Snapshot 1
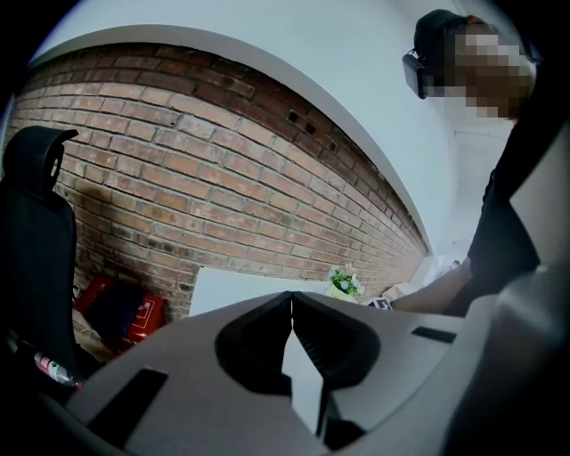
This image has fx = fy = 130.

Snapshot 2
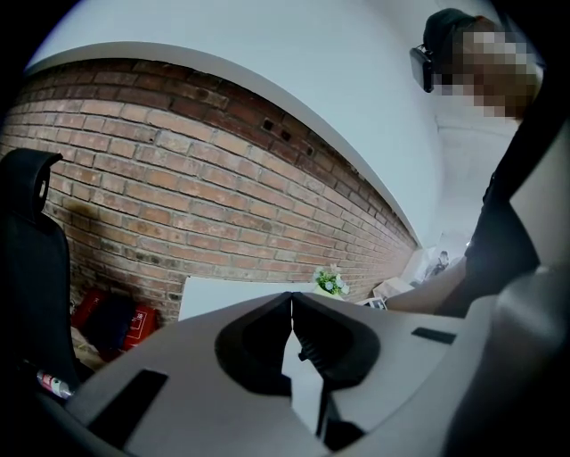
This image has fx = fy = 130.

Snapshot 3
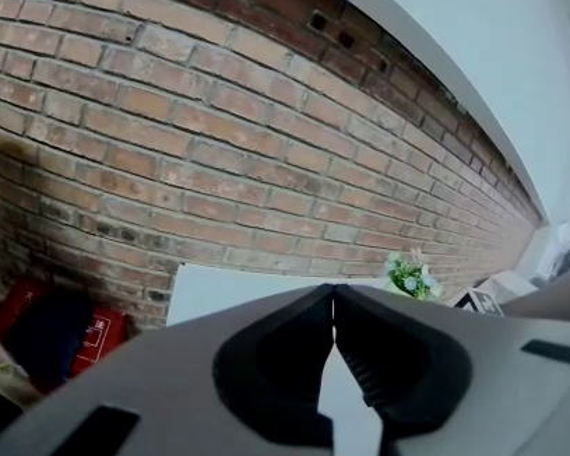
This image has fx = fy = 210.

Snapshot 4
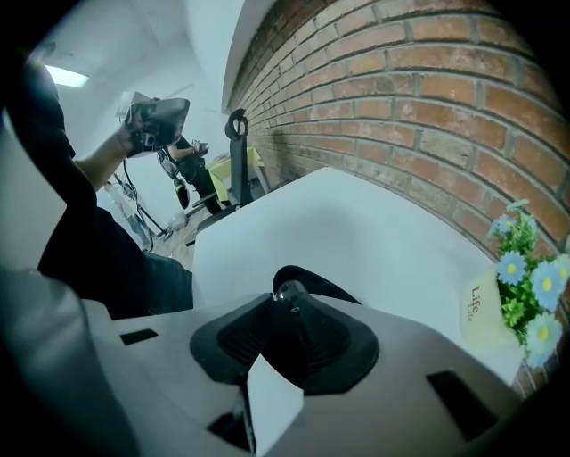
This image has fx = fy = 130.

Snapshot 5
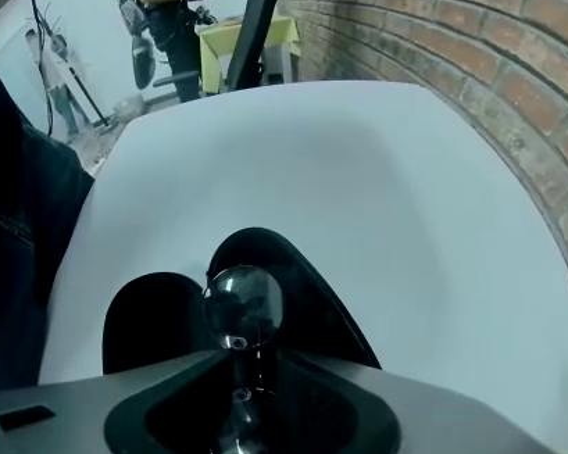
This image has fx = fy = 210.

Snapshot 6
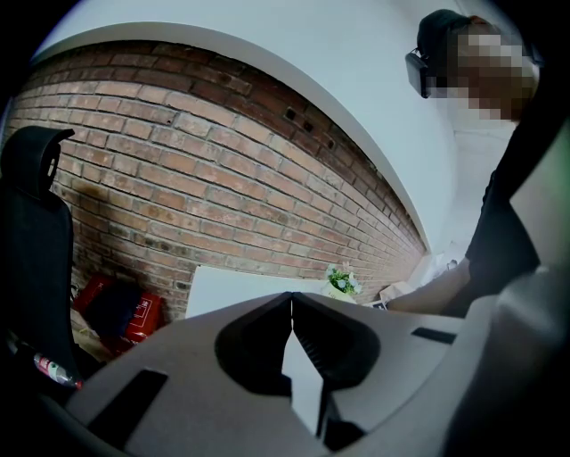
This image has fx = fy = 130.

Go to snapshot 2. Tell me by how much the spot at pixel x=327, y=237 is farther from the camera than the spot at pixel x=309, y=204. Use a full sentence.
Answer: Relative to the spot at pixel x=309, y=204, the spot at pixel x=327, y=237 is further back by 13.1 centimeters.
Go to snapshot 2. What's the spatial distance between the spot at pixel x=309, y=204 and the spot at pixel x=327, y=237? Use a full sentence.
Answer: Going straight from the spot at pixel x=309, y=204 to the spot at pixel x=327, y=237 covers 24.6 centimeters.
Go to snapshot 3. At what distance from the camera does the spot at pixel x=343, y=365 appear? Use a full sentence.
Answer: Looking through the camera, the spot at pixel x=343, y=365 is about 40.8 centimeters away.
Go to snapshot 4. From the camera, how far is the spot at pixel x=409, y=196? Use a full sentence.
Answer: Seen from the camera, the spot at pixel x=409, y=196 lies at a depth of 28.0 centimeters.
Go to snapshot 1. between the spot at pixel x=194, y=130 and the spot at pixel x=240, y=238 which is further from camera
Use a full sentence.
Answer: Seen from the camera, of the spot at pixel x=194, y=130 and the spot at pixel x=240, y=238 the further one is the spot at pixel x=240, y=238.
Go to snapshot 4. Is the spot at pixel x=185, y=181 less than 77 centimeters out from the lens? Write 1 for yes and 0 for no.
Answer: 0
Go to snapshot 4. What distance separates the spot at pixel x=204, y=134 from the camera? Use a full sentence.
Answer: In camera coordinates, the spot at pixel x=204, y=134 has a depth of 181.7 centimeters.
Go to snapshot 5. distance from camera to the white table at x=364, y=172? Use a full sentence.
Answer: The depth of the white table at x=364, y=172 is 21.6 centimeters.
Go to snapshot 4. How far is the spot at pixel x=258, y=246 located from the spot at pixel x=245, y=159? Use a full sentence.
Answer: The distance of the spot at pixel x=258, y=246 from the spot at pixel x=245, y=159 is about 52.4 centimeters.
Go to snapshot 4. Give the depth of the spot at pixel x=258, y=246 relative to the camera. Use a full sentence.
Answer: The spot at pixel x=258, y=246 appears at a camera distance of 32.9 centimeters.
